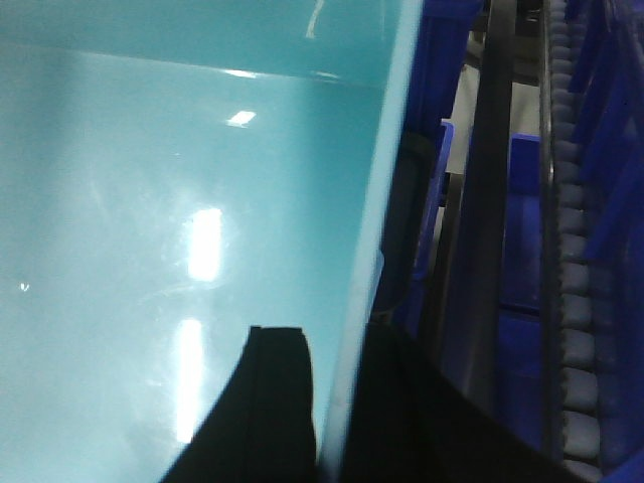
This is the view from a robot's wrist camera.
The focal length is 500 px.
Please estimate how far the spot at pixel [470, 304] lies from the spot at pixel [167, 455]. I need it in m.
0.253 metres
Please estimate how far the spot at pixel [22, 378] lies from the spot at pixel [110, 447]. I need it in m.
0.045 metres
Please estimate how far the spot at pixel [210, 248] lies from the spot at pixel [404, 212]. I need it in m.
0.296 metres
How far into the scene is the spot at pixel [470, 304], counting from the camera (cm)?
37.3 centimetres
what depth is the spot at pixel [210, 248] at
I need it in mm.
202 millimetres
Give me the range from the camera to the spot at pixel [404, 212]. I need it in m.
0.471 metres
